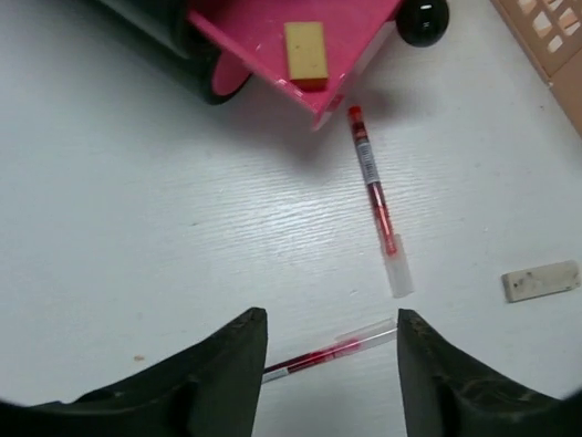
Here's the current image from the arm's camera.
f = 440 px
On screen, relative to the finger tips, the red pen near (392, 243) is higher.
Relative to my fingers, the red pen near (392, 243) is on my right.
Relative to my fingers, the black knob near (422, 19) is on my right.
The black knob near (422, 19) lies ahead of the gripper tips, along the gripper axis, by 17.6 cm.
